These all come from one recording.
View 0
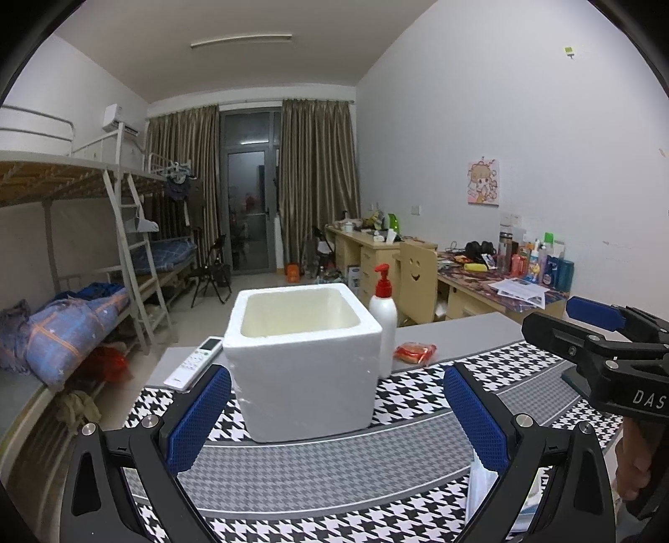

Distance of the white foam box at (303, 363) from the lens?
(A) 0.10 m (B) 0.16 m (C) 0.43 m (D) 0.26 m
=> D
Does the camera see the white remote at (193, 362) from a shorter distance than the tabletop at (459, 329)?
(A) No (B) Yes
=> B
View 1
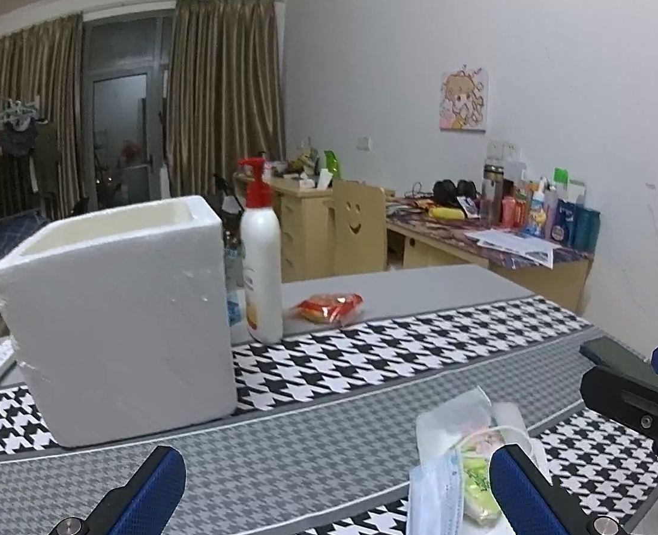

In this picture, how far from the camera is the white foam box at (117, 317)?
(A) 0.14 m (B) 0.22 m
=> B
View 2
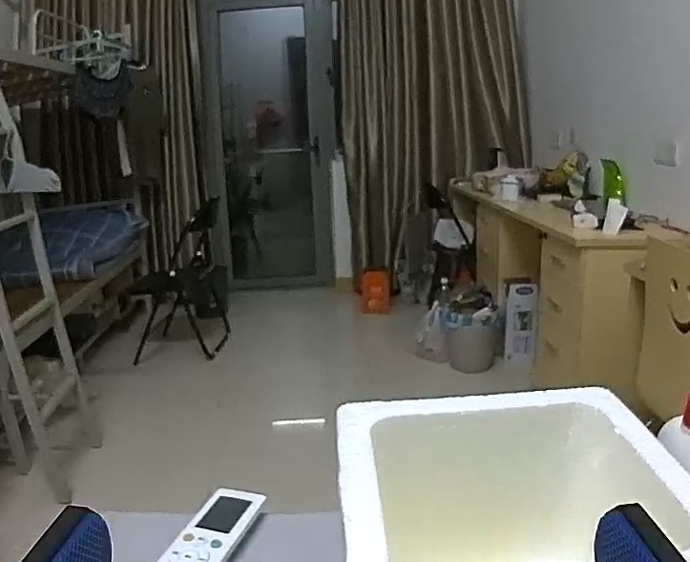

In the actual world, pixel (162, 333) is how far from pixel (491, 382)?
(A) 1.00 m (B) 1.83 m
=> B
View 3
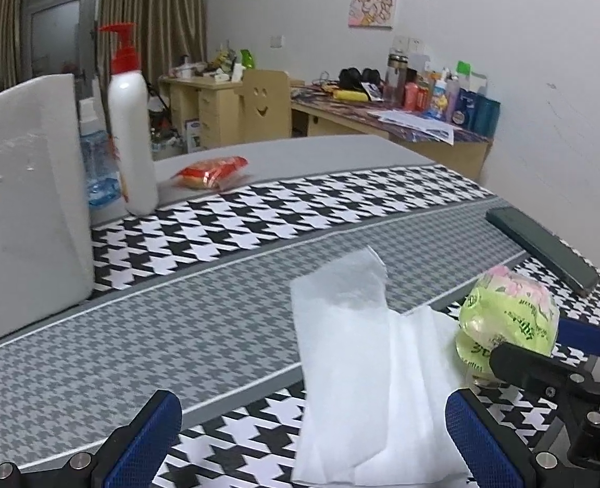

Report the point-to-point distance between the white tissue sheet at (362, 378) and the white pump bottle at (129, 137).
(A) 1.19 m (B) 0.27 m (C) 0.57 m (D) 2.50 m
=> B
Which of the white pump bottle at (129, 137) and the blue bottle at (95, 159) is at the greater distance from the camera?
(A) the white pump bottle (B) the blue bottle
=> B
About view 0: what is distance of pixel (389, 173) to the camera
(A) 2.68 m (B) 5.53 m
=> A
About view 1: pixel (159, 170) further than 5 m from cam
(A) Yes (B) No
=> B
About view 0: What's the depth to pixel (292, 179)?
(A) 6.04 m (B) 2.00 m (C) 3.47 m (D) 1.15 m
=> C
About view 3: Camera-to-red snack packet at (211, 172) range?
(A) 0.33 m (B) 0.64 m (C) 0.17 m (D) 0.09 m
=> A
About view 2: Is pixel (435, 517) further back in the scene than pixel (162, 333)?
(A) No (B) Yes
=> A
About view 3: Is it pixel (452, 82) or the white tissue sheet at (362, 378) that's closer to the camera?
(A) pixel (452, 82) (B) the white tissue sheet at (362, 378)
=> B
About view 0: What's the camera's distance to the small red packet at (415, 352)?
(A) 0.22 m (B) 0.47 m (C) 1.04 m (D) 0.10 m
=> B
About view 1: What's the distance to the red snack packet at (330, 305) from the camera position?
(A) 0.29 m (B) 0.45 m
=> B
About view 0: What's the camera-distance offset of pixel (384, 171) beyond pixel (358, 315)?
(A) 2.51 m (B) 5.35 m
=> A
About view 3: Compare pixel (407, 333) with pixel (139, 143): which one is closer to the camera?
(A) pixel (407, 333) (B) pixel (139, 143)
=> A
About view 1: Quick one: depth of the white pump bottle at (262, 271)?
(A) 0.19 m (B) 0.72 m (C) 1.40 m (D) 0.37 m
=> D
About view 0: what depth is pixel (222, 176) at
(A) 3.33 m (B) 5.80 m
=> A
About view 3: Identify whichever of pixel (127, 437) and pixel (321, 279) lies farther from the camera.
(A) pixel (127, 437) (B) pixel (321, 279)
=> B
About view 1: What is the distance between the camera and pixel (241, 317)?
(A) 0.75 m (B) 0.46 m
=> B
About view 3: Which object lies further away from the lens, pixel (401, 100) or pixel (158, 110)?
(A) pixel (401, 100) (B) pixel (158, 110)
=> B
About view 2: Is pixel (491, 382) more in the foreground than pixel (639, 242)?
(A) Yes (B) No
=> B
